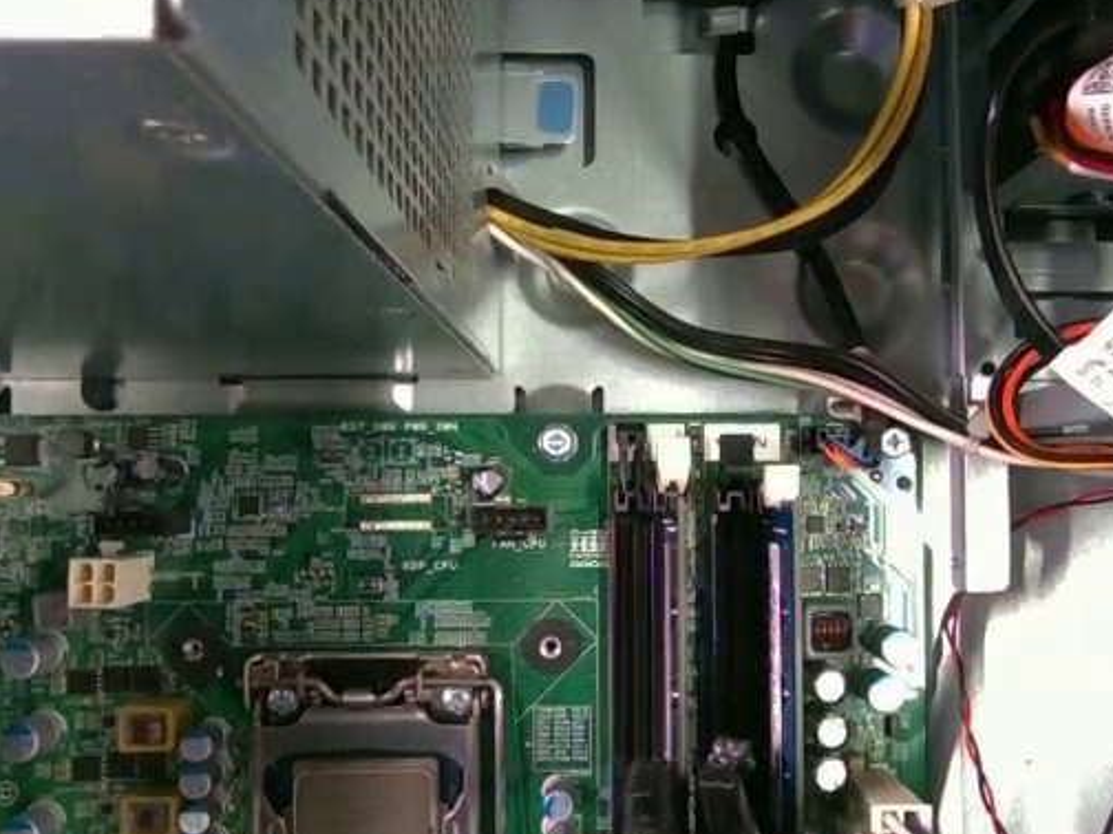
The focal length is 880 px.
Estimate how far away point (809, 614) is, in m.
0.181
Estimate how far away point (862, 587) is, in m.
0.188
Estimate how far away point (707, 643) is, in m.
0.180
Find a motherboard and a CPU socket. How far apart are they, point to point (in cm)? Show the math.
Motherboard: at (255, 557), depth ≈ 18.4 cm
CPU socket: at (367, 797), depth ≈ 17.8 cm
Gap across the image ≈ 5.5 cm
Depth gap = 18.4 - 17.8 = 0.6 cm
Distance = √(gap across the image² + depth gap²) = √(5.5² + 0.6²) = 5.5 cm
